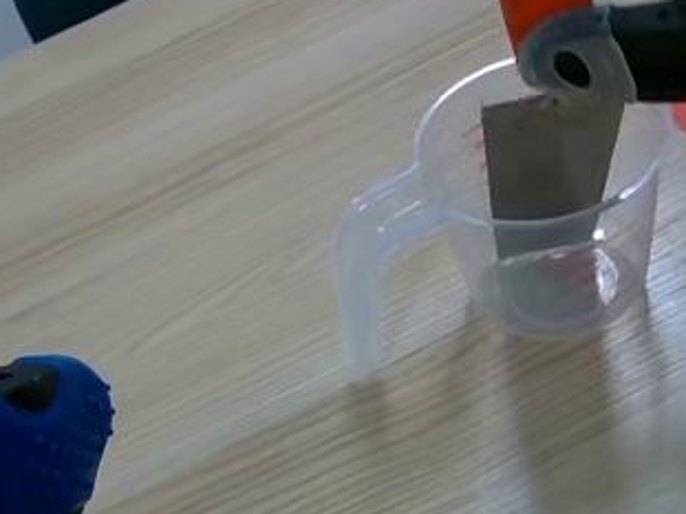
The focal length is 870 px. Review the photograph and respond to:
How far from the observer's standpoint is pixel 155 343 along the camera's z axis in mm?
416

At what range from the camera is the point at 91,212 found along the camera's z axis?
495 mm

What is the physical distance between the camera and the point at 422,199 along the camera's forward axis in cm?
31.9

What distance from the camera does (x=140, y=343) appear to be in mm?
419

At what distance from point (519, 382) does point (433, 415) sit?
37 millimetres

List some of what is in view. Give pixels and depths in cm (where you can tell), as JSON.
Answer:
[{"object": "clear measuring cup", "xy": [431, 144]}, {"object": "grey metal strip", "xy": [541, 166], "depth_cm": 29.4}]

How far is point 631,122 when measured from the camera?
32.4 centimetres

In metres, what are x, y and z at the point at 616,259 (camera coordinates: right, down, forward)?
(0.100, 0.001, 0.316)

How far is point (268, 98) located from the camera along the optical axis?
1.719 ft

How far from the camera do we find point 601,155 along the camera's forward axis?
29.0 cm

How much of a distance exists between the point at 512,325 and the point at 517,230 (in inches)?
3.03

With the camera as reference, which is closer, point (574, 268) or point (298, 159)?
point (574, 268)

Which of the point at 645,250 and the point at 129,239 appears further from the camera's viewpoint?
the point at 129,239

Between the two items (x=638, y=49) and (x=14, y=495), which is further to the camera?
(x=638, y=49)

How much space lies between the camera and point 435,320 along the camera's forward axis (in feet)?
1.244

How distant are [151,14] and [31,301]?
25.2 cm

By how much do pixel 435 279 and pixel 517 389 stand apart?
7.2 cm

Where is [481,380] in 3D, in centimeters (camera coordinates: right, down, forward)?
(5.7, 5.1, 35.2)
